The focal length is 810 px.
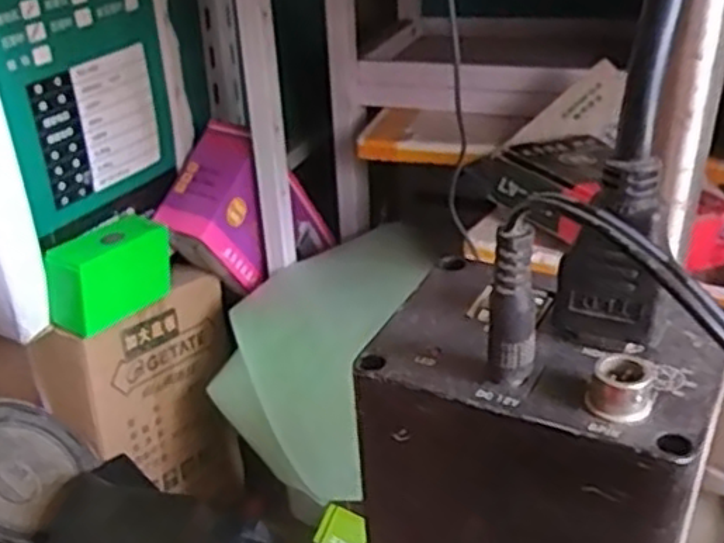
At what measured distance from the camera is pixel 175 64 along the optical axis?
103.0 cm

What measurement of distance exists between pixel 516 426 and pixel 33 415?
928 mm

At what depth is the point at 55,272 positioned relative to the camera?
3.011 feet

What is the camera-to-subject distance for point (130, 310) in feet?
3.254

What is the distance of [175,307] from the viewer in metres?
1.047

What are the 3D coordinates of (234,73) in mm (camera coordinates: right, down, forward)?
(-180, -266, 1131)

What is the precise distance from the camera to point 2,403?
0.945 m

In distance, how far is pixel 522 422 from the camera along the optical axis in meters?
0.151

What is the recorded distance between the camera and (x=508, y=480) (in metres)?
0.159

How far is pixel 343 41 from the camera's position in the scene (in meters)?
1.157

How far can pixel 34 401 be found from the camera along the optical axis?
101.0cm

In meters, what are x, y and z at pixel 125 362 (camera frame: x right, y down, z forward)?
(-0.302, 0.115, 0.997)

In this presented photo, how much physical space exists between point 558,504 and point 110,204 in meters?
0.908

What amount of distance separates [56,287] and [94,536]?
0.297 metres

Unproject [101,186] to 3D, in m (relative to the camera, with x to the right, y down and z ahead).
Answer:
(-0.315, -0.101, 0.962)
